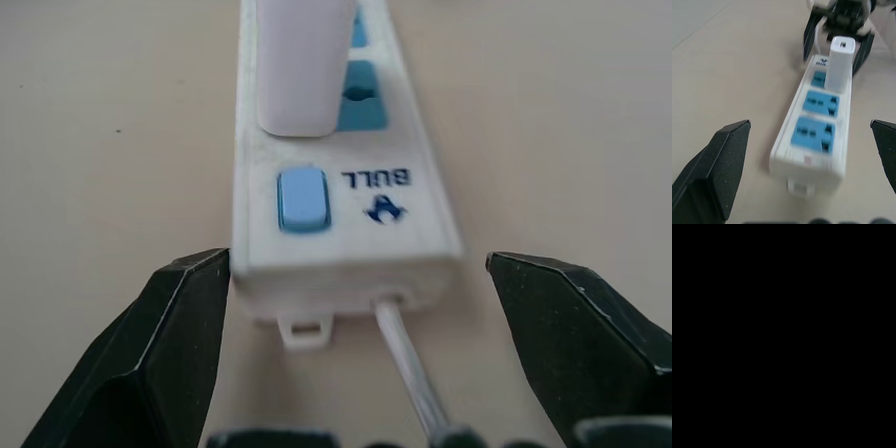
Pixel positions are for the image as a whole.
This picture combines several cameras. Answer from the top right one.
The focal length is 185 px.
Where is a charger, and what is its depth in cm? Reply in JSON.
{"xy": [839, 63], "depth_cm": 17.5}
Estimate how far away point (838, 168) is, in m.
0.134
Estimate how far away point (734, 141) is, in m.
0.080
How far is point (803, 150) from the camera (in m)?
0.142
